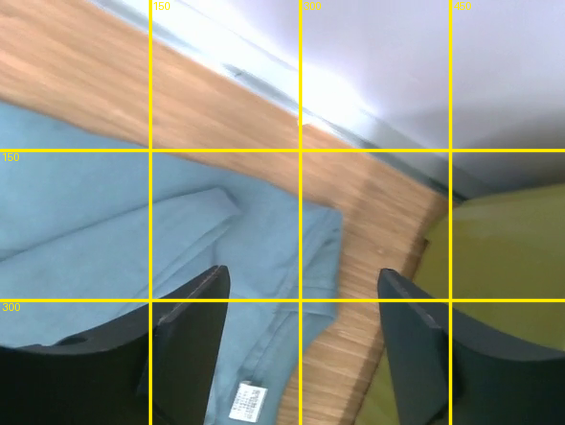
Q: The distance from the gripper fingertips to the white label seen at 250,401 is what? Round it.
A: The straight-line distance between the gripper tips and the white label seen at 250,401 is 17 centimetres.
